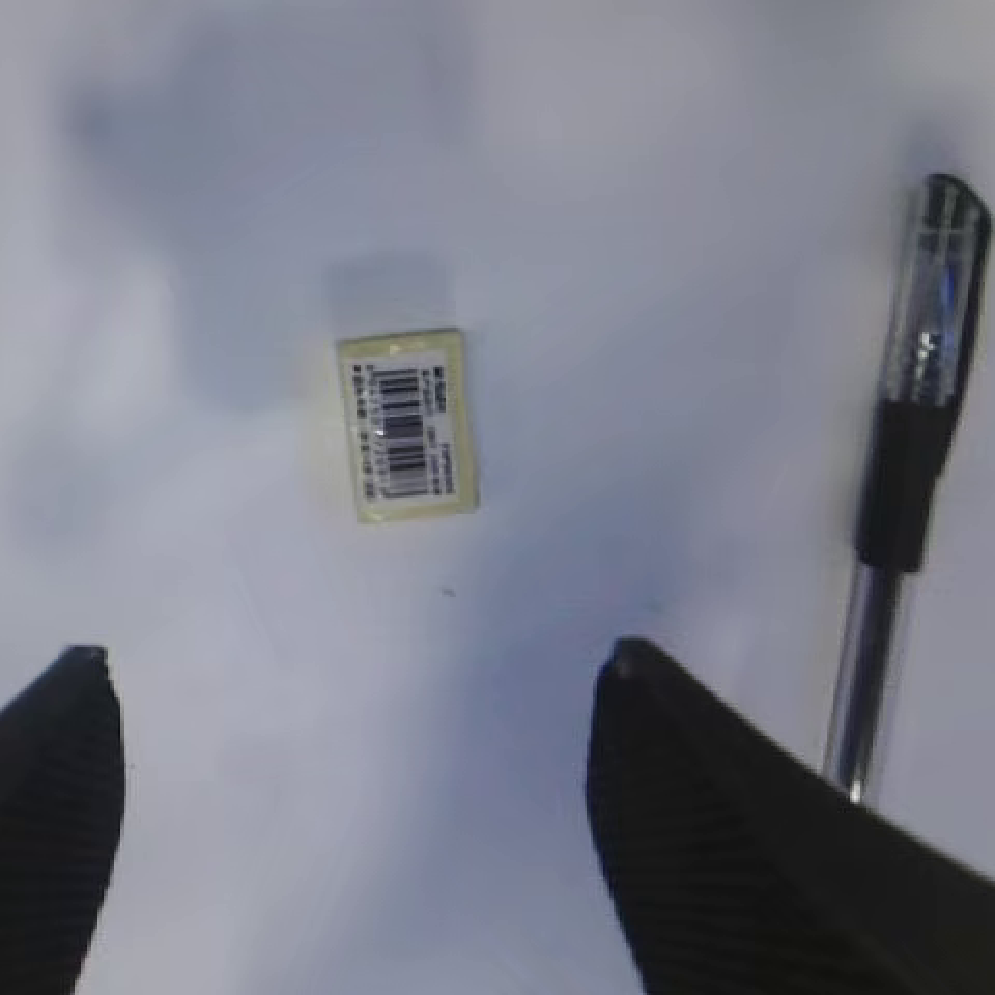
I want to know the distance between the gripper fingertips and the small cream eraser at pixel x=407, y=423. Use a full sentence.
Answer:
From the fingertips, the distance to the small cream eraser at pixel x=407, y=423 comes to 3.1 inches.
From the wrist camera view, how far is the black-grip pen at pixel x=896, y=500 from the fingertips? Use a full sentence.
Answer:
From the fingertips, the distance to the black-grip pen at pixel x=896, y=500 comes to 4.7 inches.
